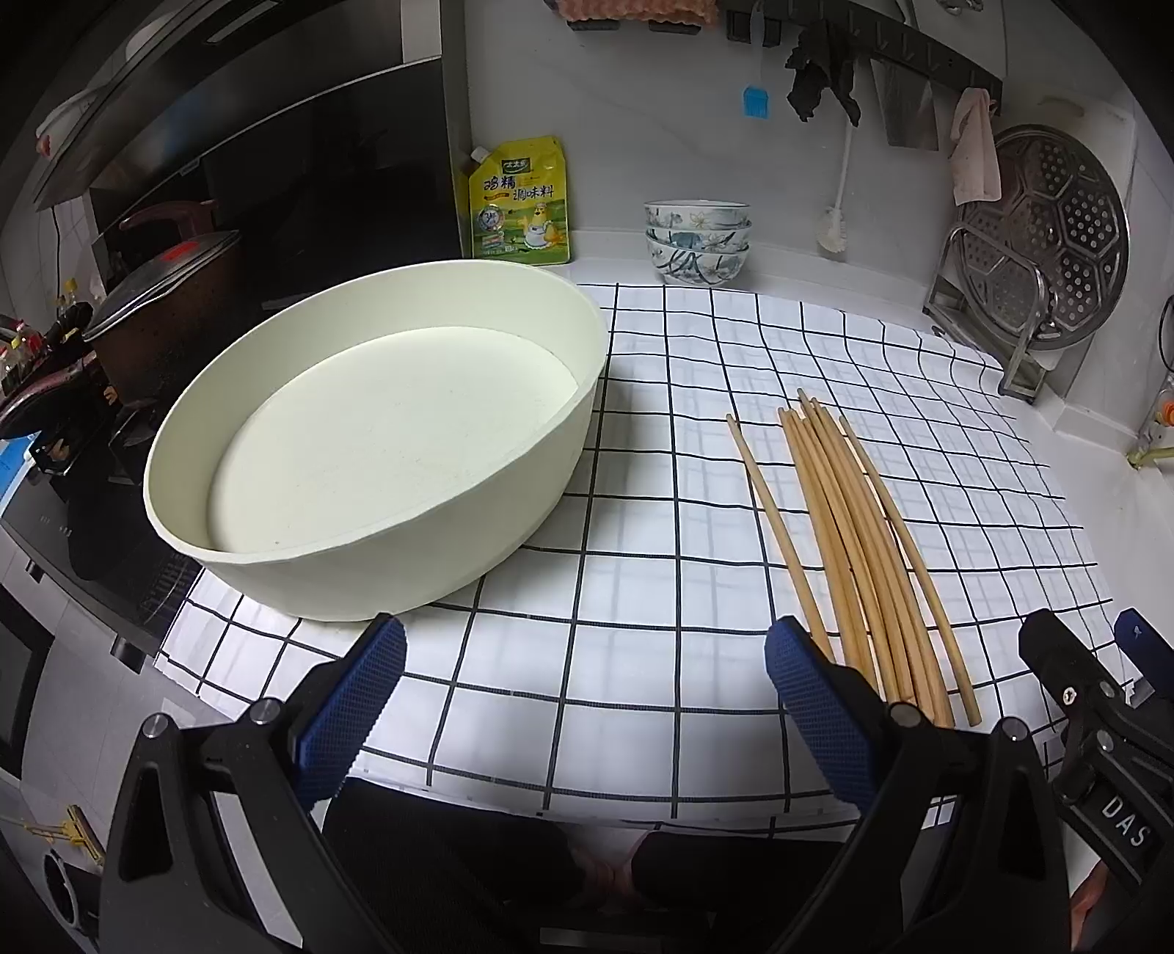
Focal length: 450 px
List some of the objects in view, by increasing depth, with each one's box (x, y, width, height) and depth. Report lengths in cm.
- wooden stick: [809, 403, 145, 324]; 15.2 cm
- wooden stick: [800, 393, 137, 329]; 16.1 cm
- wooden stick: [807, 415, 108, 287]; 16.7 cm
- wooden stick: [726, 415, 108, 246]; 19.3 cm
- wooden stick: [814, 403, 102, 301]; 22.0 cm
- wooden stick: [781, 418, 83, 255]; 22.2 cm
- wooden stick: [792, 415, 108, 287]; 25.5 cm
- patterned ceramic bowl: [645, 200, 106, 30]; 37.7 cm
- patterned ceramic bowl: [646, 226, 105, 26]; 39.6 cm
- patterned ceramic bowl: [646, 238, 103, 49]; 43.0 cm
- yellow seasoning packet: [470, 136, 100, 129]; 47.8 cm

